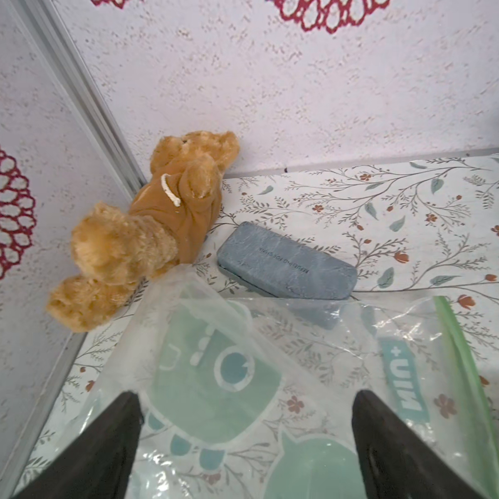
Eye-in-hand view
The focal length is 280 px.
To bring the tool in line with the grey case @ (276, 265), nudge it right.
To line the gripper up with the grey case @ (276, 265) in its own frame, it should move 0.027 meters right and 0.076 meters down.
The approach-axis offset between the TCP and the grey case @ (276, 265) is 0.216 meters.
